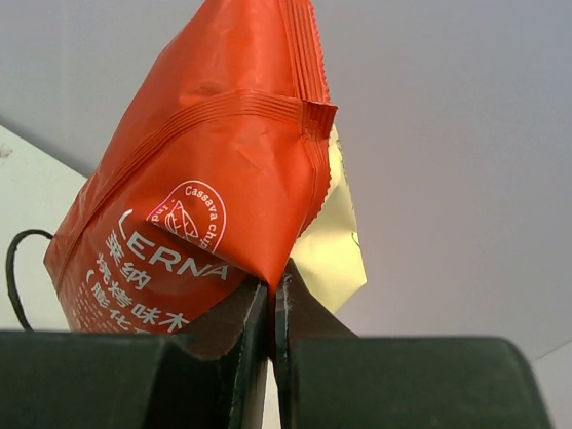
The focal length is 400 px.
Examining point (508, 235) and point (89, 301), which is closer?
point (89, 301)

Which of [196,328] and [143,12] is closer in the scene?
[196,328]

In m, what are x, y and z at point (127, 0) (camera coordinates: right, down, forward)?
(-0.200, -0.271, 0.513)

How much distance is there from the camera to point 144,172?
13.8 centimetres

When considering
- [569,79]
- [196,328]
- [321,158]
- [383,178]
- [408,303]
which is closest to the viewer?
[196,328]

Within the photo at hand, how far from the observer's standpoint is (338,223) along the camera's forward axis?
15.9 cm

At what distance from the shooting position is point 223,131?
0.127 meters

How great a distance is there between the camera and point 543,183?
0.427 meters

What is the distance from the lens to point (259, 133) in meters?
0.128

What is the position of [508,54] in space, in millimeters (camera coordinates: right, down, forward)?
(215, -154, 384)

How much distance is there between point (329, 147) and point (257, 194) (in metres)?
0.042

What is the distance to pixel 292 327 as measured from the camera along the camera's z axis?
0.270 ft

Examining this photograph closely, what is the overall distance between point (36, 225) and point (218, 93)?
0.611m

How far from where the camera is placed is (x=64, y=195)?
2.230ft

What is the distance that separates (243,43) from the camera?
0.452 feet

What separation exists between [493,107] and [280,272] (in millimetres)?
383

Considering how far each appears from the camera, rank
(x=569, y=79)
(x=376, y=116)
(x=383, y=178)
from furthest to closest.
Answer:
(x=383, y=178) > (x=376, y=116) > (x=569, y=79)

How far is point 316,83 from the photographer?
0.141 m

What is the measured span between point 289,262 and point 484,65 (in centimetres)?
36.6

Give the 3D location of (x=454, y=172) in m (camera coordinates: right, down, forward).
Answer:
(0.195, -0.048, 0.461)

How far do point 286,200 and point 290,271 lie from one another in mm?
22

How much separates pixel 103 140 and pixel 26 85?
0.157 metres

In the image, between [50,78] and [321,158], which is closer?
[321,158]
